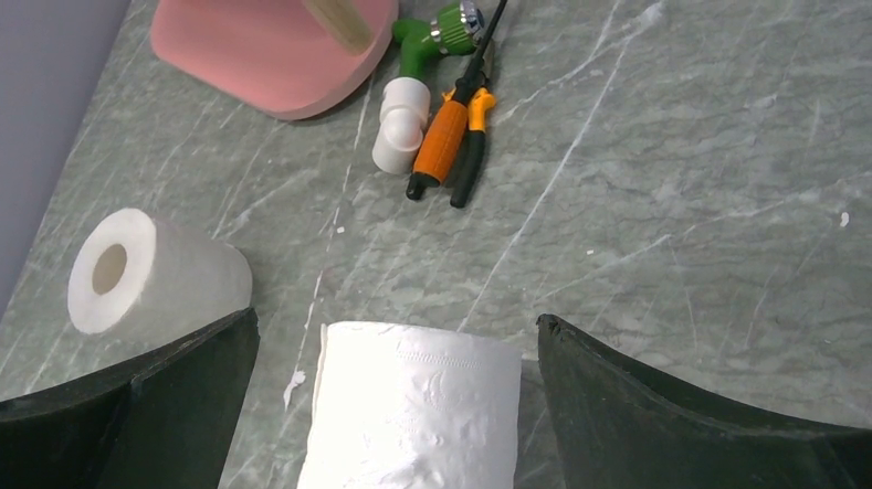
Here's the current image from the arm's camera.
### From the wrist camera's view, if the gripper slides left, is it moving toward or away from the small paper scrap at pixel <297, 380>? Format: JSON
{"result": "toward"}

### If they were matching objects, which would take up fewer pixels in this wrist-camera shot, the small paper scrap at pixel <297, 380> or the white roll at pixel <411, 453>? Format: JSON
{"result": "the small paper scrap"}

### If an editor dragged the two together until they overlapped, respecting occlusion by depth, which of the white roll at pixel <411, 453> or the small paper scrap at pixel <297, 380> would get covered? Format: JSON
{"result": "the small paper scrap"}

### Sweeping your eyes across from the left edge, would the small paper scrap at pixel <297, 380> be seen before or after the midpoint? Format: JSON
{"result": "before"}

